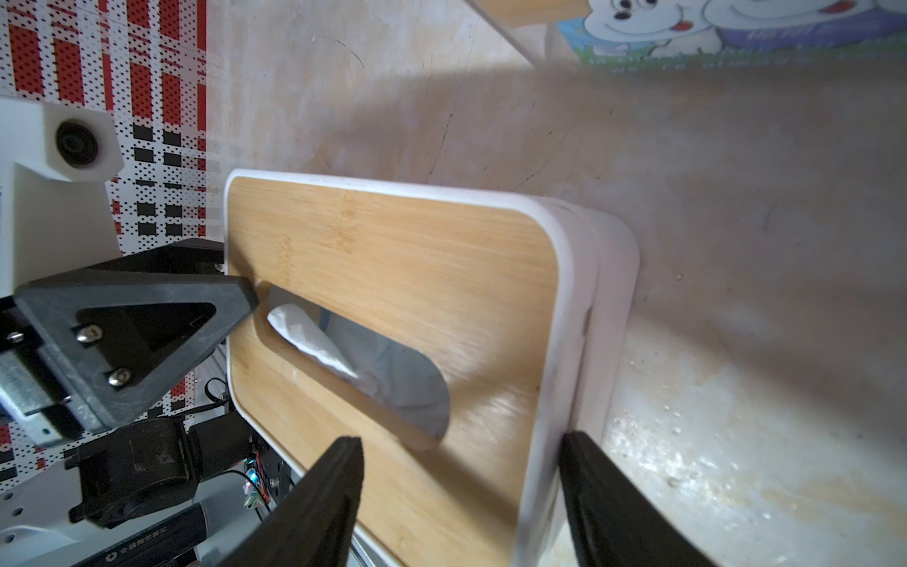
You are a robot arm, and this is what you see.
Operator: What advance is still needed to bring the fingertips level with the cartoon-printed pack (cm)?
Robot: 6.1 centimeters
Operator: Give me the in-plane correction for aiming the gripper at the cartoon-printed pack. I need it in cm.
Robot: right 5.7 centimeters / up 10.8 centimeters
